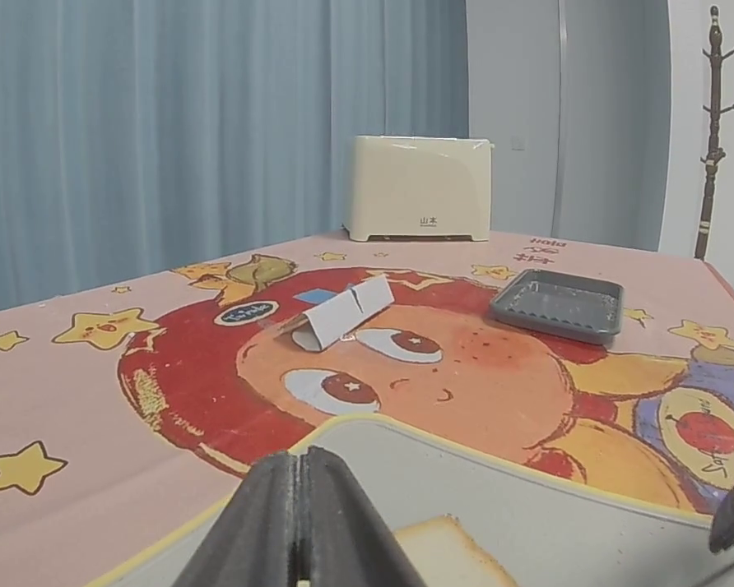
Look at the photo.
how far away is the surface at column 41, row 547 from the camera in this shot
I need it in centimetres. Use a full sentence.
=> The surface at column 41, row 547 sits 11.1 centimetres from the camera.
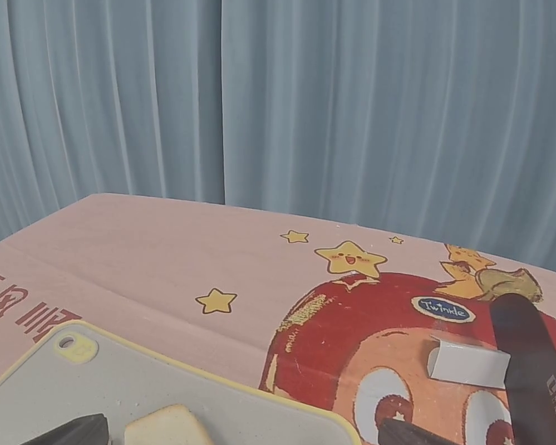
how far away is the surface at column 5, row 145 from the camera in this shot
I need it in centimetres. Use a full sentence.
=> The surface at column 5, row 145 sits 128.3 centimetres from the camera.
